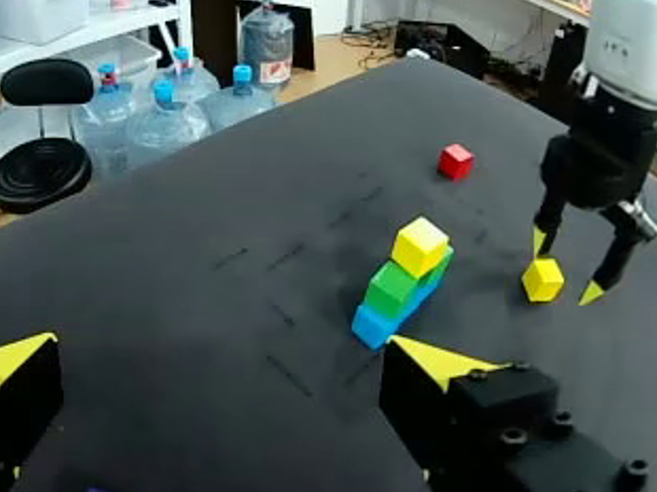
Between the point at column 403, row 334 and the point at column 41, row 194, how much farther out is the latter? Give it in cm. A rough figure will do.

That's about 57cm.

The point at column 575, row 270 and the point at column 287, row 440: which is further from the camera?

The point at column 575, row 270 is farther.

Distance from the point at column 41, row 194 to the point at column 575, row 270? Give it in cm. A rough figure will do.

Somewhere around 114cm.

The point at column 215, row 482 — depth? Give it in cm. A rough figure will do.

27cm from the camera.

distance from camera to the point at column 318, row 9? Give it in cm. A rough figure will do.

249cm.

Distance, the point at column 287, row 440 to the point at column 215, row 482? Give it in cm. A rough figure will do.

6cm or so.

